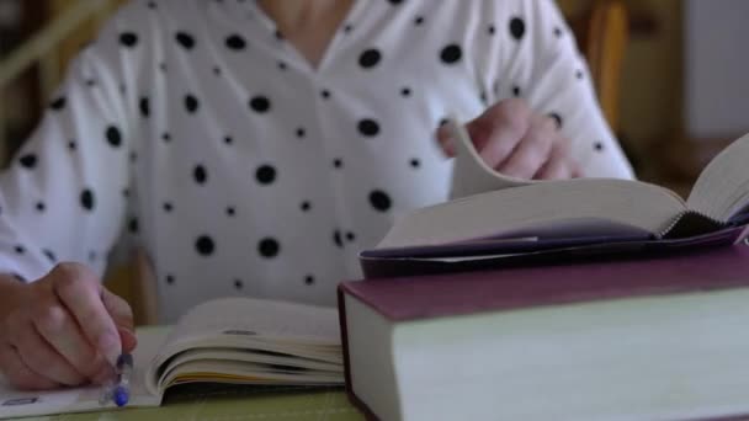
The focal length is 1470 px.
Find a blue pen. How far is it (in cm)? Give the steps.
Position in the image: (121, 383)
Edges: (115, 404), (128, 353)
Size in pixels = sqrt((128 - 115)^2 + (404 - 353)^2) = 53 px
True size: about 4.0 cm
Distance from the camera = focal length * true size / size in pixels = 1470 * 4.0 / 53 = 110.9 cm
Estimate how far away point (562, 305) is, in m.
0.954
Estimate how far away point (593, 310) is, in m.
0.968
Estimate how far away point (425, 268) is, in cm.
105.4
